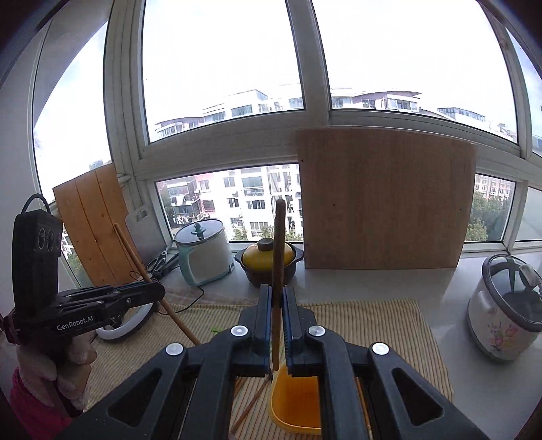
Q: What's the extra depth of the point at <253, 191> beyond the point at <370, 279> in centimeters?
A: 13.7 centimeters.
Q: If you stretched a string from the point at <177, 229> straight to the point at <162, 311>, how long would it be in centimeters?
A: 42.7 centimeters.
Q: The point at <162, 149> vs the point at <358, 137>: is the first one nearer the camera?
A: No.
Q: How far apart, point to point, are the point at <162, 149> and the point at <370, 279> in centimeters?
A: 80.7 centimeters.
